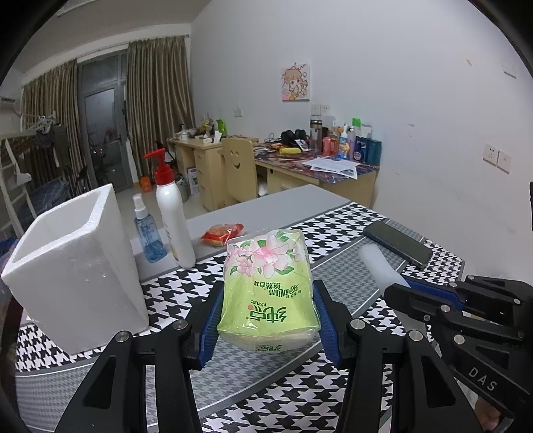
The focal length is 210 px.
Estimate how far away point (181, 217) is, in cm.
29.1
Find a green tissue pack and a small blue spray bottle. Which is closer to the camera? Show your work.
Green tissue pack: at (269, 313), depth ≈ 10.0 cm
Small blue spray bottle: at (154, 250), depth ≈ 34.0 cm
Depths: 10.0 < 34.0
Closer to the camera: green tissue pack
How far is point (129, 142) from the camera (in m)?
2.741
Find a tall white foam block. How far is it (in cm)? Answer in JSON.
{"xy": [93, 253], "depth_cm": 14.5}
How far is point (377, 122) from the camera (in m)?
0.943
